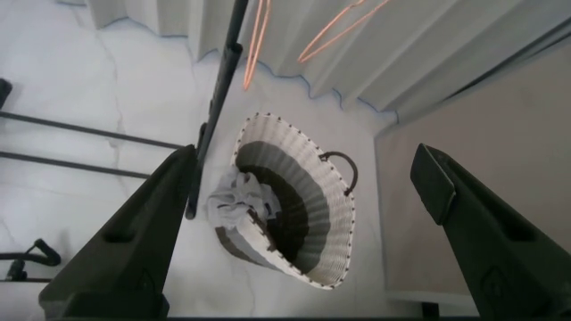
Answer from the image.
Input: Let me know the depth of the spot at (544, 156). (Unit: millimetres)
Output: 875 millimetres
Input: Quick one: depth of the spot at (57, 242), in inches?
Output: 37.4 inches
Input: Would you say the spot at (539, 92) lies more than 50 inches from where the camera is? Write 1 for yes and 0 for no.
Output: 0
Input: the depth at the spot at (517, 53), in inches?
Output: 44.4 inches
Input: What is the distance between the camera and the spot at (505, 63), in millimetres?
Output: 1185 millimetres
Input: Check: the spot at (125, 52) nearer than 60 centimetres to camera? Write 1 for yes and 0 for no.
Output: 0
